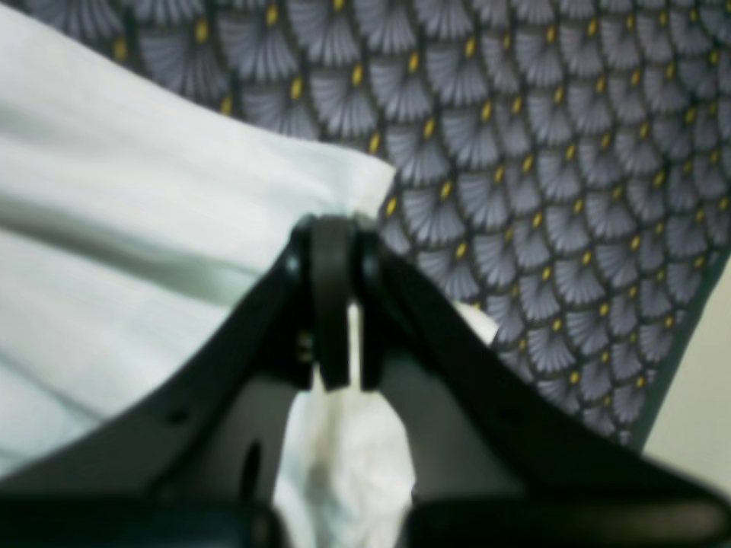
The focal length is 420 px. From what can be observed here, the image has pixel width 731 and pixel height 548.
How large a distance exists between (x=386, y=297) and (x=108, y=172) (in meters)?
0.112

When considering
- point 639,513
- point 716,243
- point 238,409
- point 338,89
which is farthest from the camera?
point 716,243

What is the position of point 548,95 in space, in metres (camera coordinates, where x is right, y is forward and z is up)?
(0.089, 0.206, 0.087)

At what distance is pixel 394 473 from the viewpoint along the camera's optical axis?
7.61 inches

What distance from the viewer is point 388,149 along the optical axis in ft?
0.581

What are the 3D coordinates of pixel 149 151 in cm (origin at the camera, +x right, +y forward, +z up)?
(-7.6, 14.3, 4.3)

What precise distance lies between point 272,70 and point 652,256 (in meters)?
0.226

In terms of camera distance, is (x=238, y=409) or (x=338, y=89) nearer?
(x=238, y=409)

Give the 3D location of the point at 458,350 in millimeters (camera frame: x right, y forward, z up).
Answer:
(16, 73, -13)

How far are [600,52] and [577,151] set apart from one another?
0.052 meters

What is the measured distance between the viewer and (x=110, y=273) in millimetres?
142

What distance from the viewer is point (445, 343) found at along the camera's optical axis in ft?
0.243

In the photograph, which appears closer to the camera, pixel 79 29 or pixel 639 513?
pixel 639 513

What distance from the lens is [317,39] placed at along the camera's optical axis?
16.2cm

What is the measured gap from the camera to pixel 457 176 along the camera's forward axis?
0.626 feet

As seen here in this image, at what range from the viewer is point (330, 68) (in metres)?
0.164

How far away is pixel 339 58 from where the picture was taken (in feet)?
0.542

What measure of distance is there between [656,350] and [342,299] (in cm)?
24.3

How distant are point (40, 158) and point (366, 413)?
0.156 metres

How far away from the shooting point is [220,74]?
14.9 centimetres

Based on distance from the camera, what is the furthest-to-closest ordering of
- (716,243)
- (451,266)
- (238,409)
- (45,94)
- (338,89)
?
(716,243), (451,266), (338,89), (45,94), (238,409)

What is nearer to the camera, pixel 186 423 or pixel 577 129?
pixel 186 423

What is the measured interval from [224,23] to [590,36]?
178 mm
